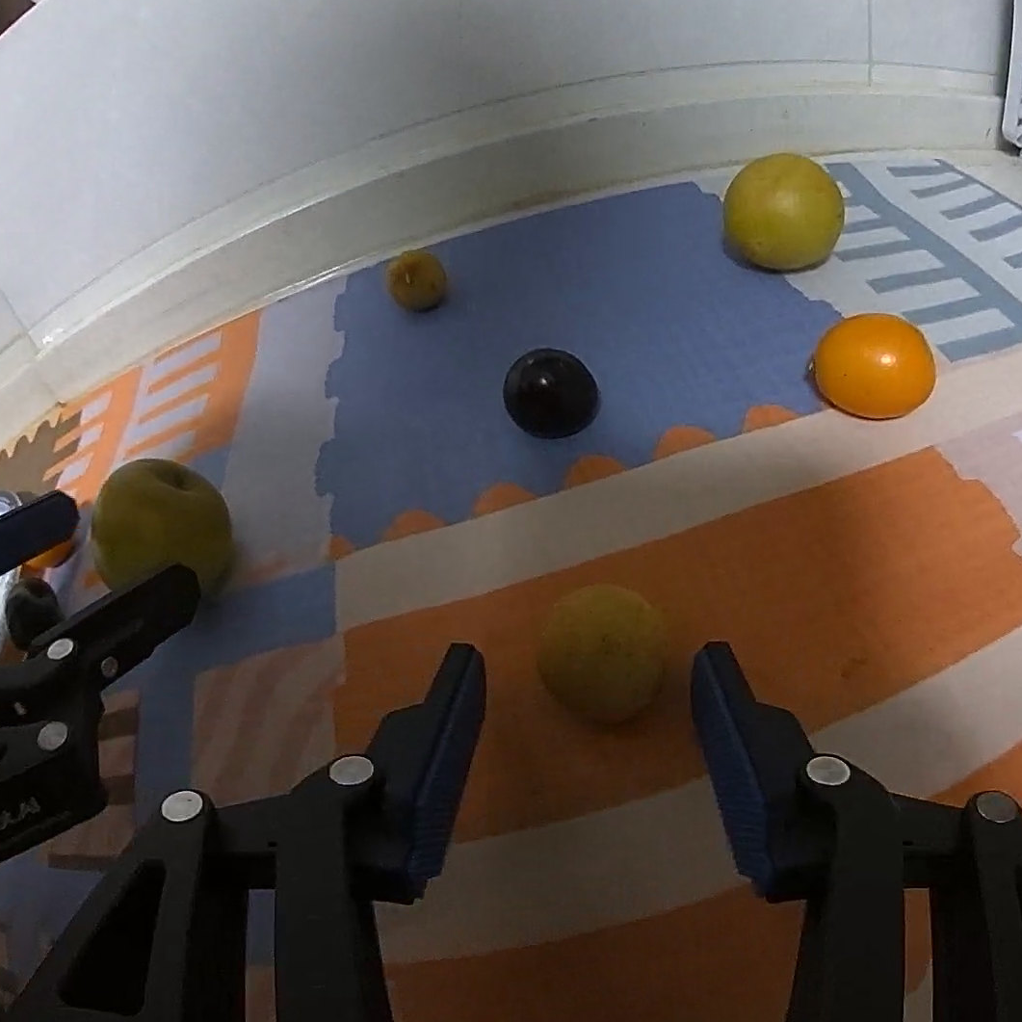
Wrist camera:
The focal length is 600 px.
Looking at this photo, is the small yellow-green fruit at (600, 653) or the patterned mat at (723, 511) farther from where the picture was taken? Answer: The patterned mat
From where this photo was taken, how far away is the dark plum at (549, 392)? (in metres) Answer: 0.169 m
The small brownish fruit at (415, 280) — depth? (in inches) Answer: 9.1 in
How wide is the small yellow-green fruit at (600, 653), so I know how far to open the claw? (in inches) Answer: 1.1 in
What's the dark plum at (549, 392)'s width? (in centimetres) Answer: 2.9 cm
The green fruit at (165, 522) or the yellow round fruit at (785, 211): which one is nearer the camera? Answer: The green fruit
